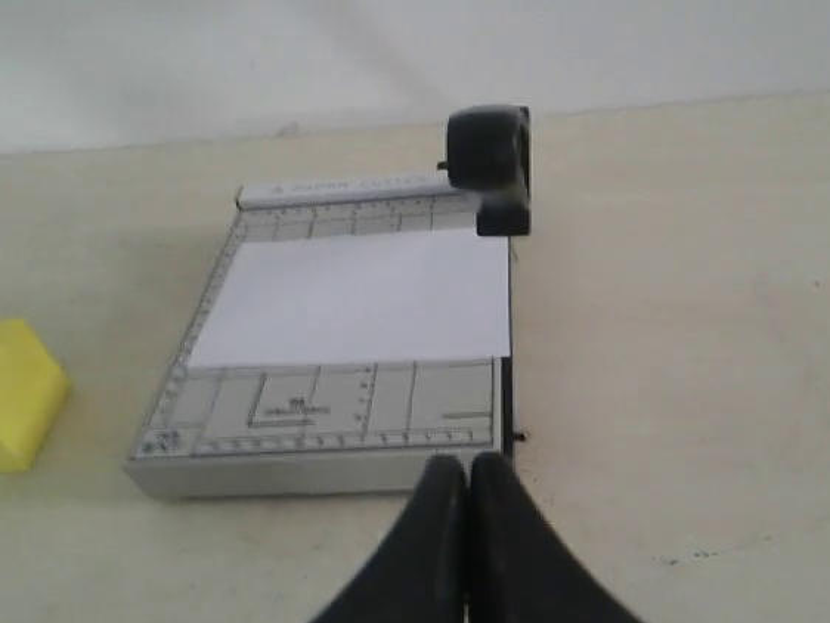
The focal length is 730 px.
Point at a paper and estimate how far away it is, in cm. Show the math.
Position in the image: (399, 297)
Endpoints: (216, 302), (509, 291)
Apparent size = sqrt((509 - 216)^2 + (302 - 291)^2) = 293 px
Physical size ≈ 16.4 cm
Distance = focal length * physical size / apparent size = 730 * 16.4 / 293 = 40.9 cm
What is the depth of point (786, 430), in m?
0.351
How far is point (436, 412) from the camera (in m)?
0.337
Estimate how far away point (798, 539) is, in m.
0.312
